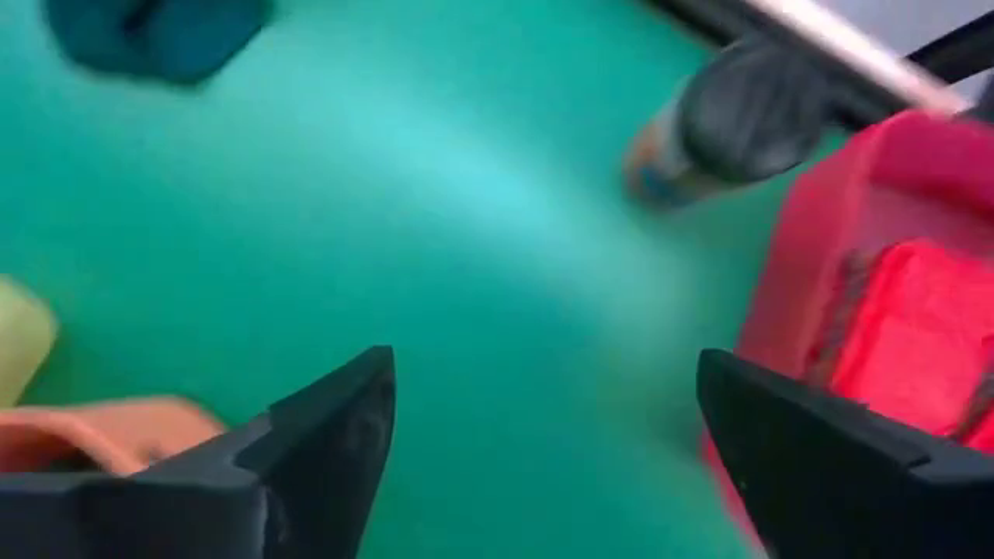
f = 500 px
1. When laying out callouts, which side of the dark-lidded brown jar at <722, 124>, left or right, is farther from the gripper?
right
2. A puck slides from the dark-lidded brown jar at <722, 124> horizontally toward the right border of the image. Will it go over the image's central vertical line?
no
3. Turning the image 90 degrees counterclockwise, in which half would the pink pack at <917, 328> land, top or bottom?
top
